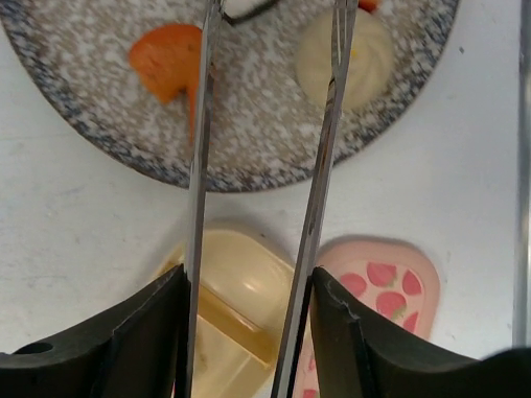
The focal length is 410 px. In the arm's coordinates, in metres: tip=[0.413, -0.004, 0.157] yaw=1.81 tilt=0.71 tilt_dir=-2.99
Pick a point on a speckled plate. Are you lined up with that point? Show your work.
Speckled plate: at (73, 26)
Where the gripper would land if lowered straight down: (241, 219)
Gap right in the image ≈ -0.100 m
Gap up in the image ≈ 0.120 m
Image right, in the arm's axes = (cos(yaw), sin(yaw)) = (cos(1.81), sin(1.81)) = (-0.237, 0.972)
Image up, in the arm's axes = (-sin(yaw), cos(yaw)) = (-0.972, -0.237)
Move = gap right × image right + gap up × image up = -0.100 × (-0.237, 0.972) + 0.120 × (-0.972, -0.237) = (-0.093, -0.126) m
Goal = tip + move = (0.413, -0.004) + (-0.093, -0.126) = (0.320, -0.130) m
Length of the move = √((-0.093)² + (-0.126)²) = 0.157 m
Lined up (within 0.02 m)? 0.157 ≥ 0.02, so no
